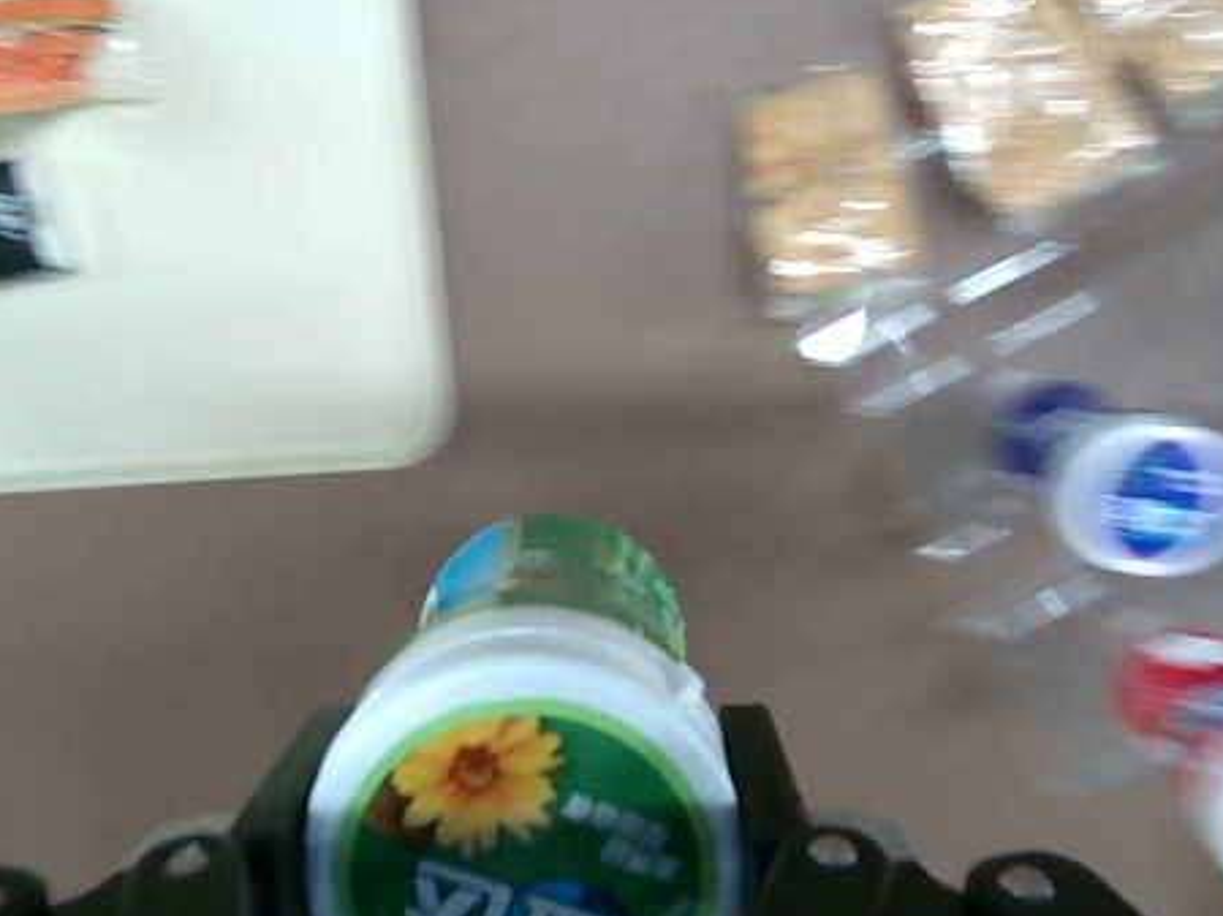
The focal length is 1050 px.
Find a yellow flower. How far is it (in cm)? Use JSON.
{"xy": [476, 778], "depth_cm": 11.9}
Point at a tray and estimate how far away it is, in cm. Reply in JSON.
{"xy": [248, 322], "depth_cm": 51.4}
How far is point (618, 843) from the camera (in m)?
0.119
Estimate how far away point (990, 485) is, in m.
0.527
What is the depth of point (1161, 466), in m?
0.350
